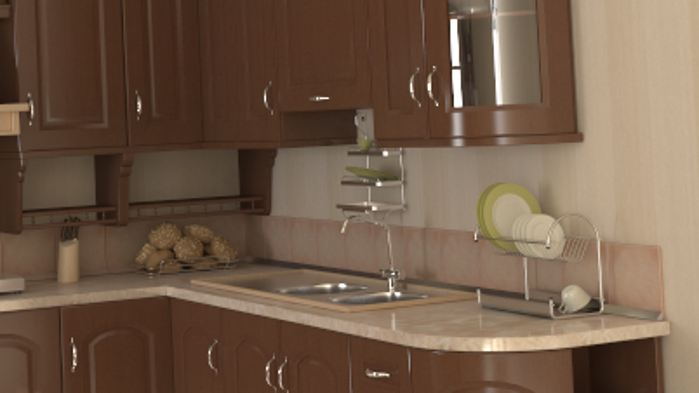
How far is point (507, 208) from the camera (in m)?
4.27
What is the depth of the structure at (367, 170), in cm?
510.4
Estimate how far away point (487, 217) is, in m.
4.29
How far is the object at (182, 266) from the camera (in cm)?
575.3
